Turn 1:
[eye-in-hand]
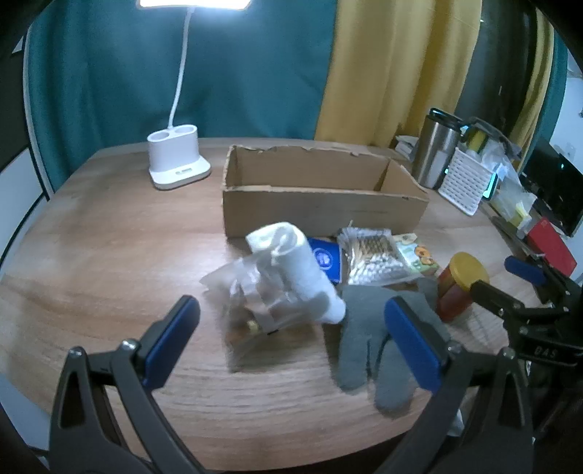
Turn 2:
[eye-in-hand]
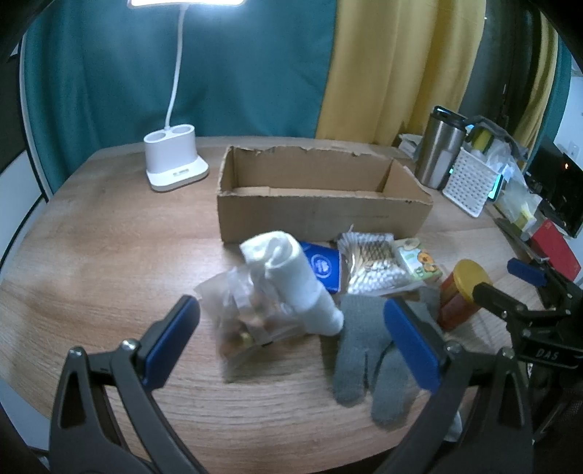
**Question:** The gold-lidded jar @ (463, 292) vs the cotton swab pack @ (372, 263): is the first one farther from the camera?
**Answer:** no

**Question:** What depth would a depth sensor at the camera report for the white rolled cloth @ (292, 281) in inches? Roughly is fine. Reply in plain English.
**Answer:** 5 inches.

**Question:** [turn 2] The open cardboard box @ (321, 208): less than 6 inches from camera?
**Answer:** no

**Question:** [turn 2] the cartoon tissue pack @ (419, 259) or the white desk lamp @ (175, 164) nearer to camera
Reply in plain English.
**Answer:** The cartoon tissue pack sits closer.

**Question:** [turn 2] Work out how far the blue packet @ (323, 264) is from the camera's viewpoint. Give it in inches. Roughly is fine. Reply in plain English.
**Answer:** That's 8 inches.

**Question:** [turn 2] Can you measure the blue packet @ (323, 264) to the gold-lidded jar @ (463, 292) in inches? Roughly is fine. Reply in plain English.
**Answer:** It comes to 6 inches.

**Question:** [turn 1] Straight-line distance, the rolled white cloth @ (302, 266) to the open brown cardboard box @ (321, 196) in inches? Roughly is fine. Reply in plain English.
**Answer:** I'd say 4 inches.

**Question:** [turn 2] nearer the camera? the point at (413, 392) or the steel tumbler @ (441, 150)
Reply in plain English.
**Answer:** Going with the point at (413, 392).

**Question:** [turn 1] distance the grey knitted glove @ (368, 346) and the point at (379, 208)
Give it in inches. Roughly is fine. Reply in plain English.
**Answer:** Around 6 inches, point to point.

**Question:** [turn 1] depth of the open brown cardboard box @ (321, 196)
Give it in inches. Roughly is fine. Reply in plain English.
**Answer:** Roughly 9 inches from the viewpoint.

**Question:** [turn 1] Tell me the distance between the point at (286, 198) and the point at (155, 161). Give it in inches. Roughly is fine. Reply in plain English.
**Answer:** That's roughly 10 inches.

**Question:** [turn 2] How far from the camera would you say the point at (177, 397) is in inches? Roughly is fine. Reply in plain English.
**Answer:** About 5 inches from the camera.

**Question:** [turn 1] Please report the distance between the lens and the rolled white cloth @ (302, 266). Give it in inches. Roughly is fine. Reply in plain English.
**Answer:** Somewhere near 6 inches.

